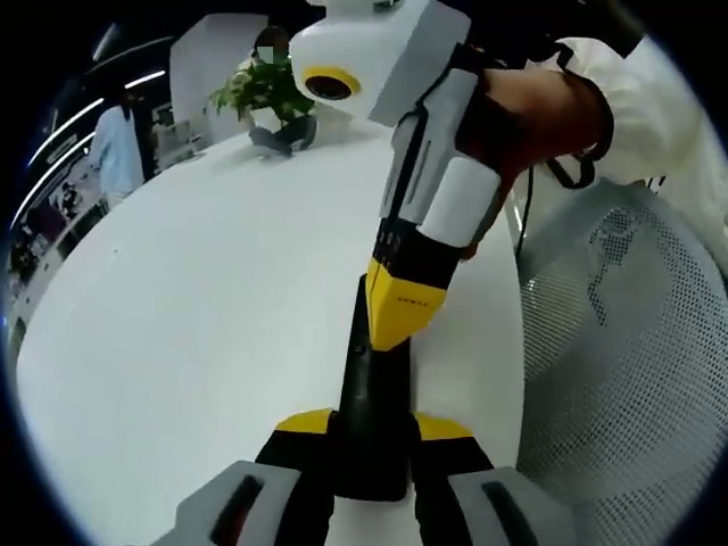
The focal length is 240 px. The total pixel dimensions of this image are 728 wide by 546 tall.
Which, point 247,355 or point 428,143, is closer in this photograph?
point 428,143

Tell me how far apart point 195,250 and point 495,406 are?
0.325m

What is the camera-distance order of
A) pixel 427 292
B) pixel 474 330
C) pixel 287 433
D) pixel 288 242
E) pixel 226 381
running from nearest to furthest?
1. pixel 287 433
2. pixel 427 292
3. pixel 226 381
4. pixel 474 330
5. pixel 288 242

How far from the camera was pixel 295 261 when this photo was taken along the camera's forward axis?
210mm

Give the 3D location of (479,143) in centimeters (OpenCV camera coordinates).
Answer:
(3.8, -5.5, 7.1)

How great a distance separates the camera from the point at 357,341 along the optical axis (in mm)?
136

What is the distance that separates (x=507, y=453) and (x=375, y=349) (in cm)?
10.5

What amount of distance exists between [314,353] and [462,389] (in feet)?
0.320

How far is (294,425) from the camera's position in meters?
0.084

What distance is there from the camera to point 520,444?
10.8 cm

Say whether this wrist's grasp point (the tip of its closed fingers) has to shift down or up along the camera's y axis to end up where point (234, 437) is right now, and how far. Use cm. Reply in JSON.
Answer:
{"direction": "down", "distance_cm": 3.7}

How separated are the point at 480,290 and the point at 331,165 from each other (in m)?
0.352

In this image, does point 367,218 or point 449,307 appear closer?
point 449,307

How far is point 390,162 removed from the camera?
418mm

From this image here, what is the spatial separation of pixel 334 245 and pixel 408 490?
0.678 ft

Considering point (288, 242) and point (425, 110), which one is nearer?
point (425, 110)

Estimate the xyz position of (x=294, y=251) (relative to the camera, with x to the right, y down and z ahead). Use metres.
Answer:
(-0.078, -0.038, 0.219)

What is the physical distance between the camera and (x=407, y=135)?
0.109 m

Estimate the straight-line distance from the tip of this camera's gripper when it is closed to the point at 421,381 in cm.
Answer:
3.4

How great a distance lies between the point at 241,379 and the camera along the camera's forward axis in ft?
0.436

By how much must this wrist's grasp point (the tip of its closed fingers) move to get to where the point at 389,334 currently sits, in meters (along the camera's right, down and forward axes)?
(0.010, -0.029, -0.005)

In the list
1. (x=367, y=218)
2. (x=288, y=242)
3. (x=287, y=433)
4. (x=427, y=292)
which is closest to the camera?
(x=287, y=433)

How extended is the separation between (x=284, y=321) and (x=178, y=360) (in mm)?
98

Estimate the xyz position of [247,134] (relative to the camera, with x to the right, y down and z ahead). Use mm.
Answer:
(-566, -694, 784)

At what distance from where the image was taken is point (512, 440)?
108mm

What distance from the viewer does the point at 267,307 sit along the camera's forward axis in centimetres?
17.4

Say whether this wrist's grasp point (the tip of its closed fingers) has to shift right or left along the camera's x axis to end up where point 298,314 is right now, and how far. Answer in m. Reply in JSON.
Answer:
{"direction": "left", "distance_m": 0.054}
